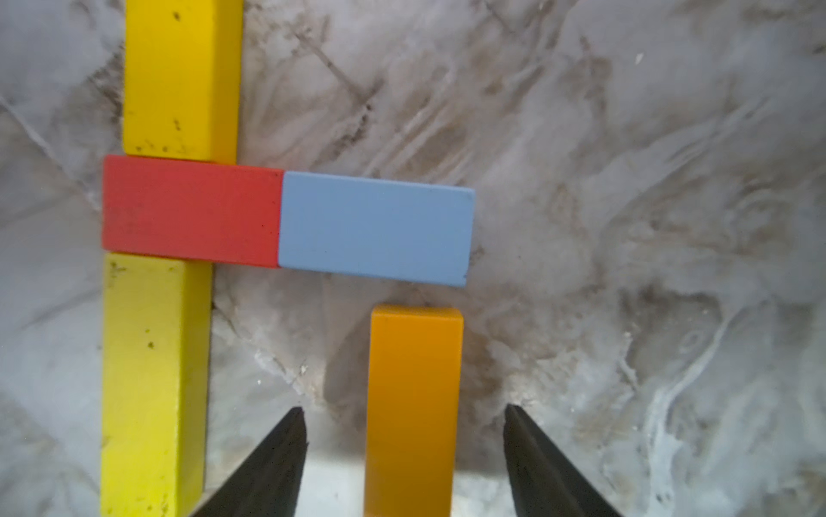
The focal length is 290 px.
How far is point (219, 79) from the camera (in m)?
0.092
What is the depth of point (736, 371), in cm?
10.0
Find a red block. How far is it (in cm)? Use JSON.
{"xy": [192, 211], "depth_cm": 9.2}
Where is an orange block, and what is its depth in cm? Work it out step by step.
Position in the image: (414, 349)
Edges: (367, 410), (457, 414)
Size in pixels = sqrt((457 - 367)^2 + (414 - 410)^2) = 90 px
True size ≈ 2.9 cm
Depth = focal length * true size / size in pixels = 290 * 2.9 / 90 = 9.3 cm
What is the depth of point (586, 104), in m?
0.098
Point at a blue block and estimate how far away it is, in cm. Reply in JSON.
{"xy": [375, 228], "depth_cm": 8.9}
